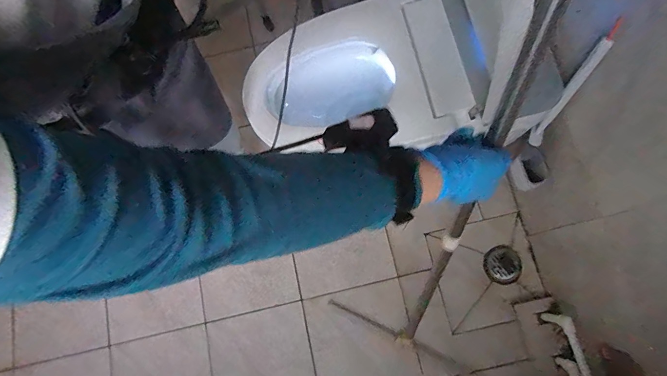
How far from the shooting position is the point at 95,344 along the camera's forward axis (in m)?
1.14

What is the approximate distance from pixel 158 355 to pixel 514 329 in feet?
3.39

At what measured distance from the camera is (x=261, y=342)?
1.09 m

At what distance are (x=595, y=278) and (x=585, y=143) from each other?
34.3cm

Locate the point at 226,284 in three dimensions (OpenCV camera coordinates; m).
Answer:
(-0.317, 0.287, 1.106)

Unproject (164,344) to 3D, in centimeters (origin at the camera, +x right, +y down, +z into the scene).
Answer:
(-49.7, 46.3, 110.5)

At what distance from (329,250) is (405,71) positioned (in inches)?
22.12

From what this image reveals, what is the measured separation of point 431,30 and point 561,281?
722mm

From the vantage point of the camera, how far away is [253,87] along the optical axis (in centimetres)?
87.0

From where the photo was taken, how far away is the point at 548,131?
32.03 inches

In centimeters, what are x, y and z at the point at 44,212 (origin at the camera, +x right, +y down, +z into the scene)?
(-12.4, 1.0, 16.2)

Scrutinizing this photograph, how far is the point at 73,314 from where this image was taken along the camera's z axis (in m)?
1.15

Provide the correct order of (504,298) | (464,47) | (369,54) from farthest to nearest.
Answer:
(504,298) > (369,54) > (464,47)

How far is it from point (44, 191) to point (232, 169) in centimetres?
10.8

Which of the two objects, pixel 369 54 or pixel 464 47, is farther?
pixel 369 54

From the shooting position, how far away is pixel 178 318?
1.11 m

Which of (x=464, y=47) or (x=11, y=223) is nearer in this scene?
(x=11, y=223)

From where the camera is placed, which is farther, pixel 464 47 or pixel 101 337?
pixel 101 337

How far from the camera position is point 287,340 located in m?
1.08

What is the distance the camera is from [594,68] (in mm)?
672

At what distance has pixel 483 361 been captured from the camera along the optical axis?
39.26 inches

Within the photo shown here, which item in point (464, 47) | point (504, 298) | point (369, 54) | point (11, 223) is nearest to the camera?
point (11, 223)

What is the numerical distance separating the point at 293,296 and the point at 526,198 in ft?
2.37
